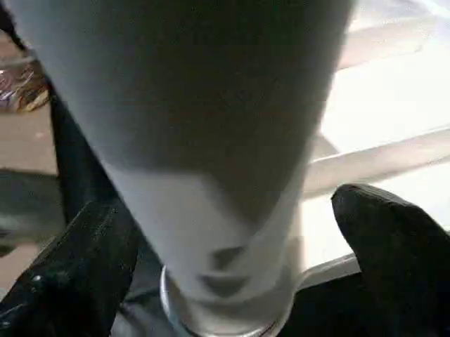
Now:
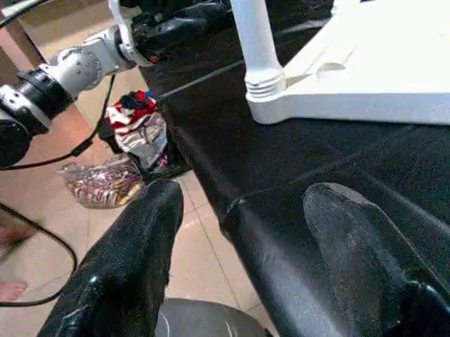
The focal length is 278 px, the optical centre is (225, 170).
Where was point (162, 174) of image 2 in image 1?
hidden
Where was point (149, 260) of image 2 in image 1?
on the gripper
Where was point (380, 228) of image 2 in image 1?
on the gripper
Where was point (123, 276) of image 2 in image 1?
on the gripper
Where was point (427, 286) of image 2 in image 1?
on the gripper
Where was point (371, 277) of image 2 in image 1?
on the gripper
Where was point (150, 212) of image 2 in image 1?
on the gripper
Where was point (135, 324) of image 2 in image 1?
on the gripper
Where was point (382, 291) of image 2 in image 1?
on the gripper
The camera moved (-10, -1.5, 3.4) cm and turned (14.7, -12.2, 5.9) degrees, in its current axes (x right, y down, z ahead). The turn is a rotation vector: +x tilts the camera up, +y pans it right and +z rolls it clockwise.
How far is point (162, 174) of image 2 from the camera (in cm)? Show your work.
In image 1: hidden, so can't triangulate
Depth ≈ 135.7 cm
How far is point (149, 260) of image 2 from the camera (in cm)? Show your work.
In image 1: it moves with the camera, so can't triangulate
Depth ≈ 7.0 cm
